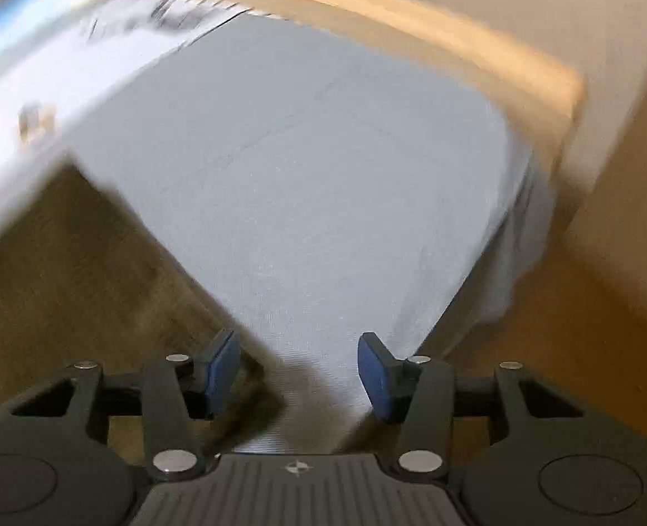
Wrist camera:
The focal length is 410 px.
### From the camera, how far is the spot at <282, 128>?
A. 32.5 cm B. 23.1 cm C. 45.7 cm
A. 32.5 cm

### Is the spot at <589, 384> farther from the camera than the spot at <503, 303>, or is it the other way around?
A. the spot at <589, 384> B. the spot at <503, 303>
A. the spot at <589, 384>

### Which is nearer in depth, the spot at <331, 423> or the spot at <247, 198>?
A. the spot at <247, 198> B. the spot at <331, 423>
B. the spot at <331, 423>

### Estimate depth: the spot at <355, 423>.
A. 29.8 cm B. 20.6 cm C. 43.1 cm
B. 20.6 cm

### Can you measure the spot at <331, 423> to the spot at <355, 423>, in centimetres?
1.2 cm

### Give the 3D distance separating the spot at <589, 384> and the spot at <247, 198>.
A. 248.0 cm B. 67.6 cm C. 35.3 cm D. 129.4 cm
B. 67.6 cm

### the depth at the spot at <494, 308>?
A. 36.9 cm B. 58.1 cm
A. 36.9 cm

